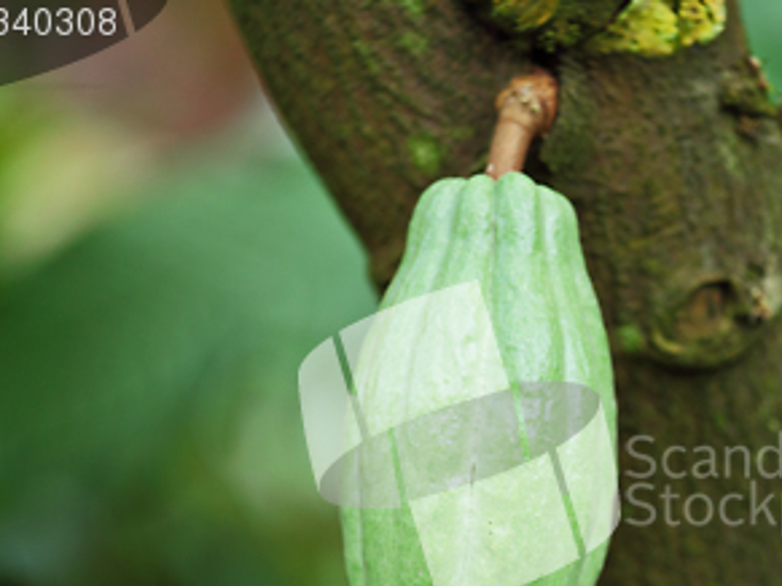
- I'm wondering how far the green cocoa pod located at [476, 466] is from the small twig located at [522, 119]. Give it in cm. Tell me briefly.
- I get 10.5 cm.
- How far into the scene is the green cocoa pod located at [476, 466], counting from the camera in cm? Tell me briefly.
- Somewhere near 45.7 cm.
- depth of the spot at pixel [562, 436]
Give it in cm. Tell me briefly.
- I'd say 46.3 cm.
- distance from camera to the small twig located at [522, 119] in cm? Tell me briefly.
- About 50.0 cm.
